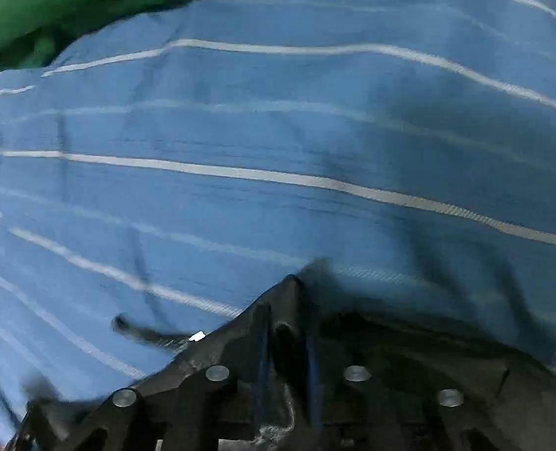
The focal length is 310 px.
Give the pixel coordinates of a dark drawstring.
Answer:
(141, 331)

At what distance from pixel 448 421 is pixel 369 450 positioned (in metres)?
0.02

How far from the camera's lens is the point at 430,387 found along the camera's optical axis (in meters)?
0.06

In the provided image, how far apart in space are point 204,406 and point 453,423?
2.21 inches

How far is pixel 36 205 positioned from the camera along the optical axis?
21.0cm

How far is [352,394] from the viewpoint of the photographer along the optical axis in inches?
2.47

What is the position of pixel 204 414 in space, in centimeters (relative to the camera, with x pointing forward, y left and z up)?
(5.7, 1.7, -4.1)

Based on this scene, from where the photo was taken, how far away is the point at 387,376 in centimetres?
6.9

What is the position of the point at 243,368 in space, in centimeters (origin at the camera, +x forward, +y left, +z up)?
(7.6, 1.0, -3.8)

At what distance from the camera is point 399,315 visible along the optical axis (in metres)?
0.14

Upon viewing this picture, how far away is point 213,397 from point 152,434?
2.0cm

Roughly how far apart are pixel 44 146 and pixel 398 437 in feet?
0.98

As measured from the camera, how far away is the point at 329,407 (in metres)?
0.06

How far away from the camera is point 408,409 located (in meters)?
0.06

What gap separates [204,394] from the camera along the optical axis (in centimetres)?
6.3
